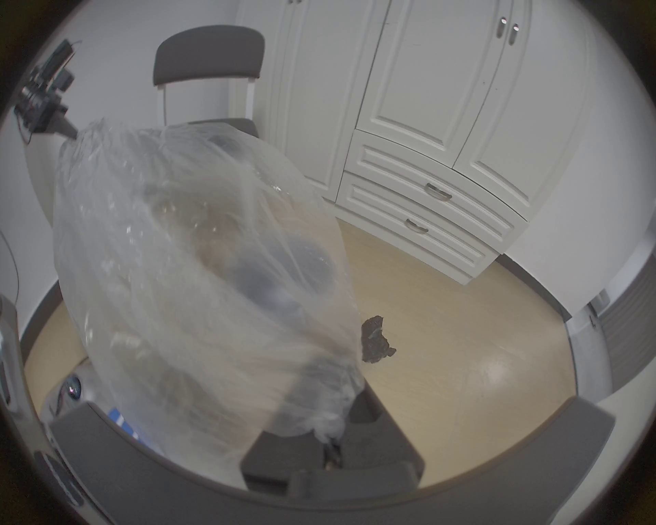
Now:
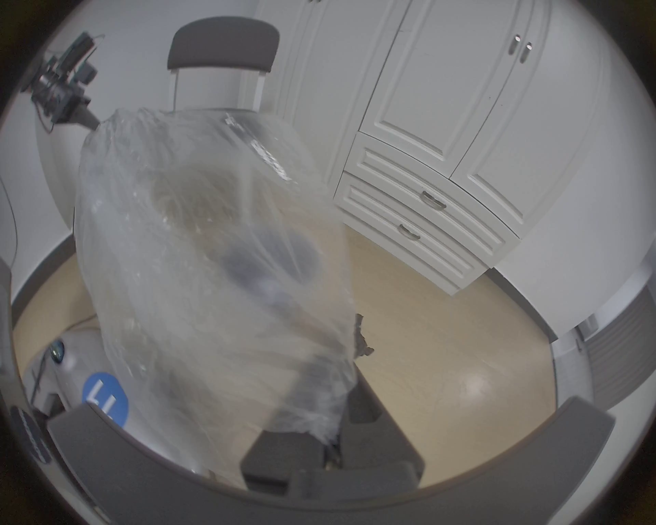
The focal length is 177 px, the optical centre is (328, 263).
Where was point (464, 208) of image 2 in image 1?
[470, 196]
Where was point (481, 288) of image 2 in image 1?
[493, 275]
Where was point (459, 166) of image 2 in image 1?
[461, 154]
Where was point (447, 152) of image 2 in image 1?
[447, 141]
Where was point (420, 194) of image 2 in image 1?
[424, 186]
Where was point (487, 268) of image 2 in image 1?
[498, 254]
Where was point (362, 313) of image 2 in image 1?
[381, 314]
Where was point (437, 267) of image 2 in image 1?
[448, 258]
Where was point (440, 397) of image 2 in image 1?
[464, 389]
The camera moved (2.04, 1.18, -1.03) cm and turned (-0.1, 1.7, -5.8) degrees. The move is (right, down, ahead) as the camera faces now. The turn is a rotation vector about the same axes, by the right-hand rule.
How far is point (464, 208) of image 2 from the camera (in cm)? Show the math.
Match in image 1: (470, 196)
Lens distortion: too large to triangulate
Estimated depth ~ 55.9 cm
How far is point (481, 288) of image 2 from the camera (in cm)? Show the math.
Match in image 1: (493, 275)
Lens distortion: too large to triangulate
Estimated depth ~ 96.4 cm
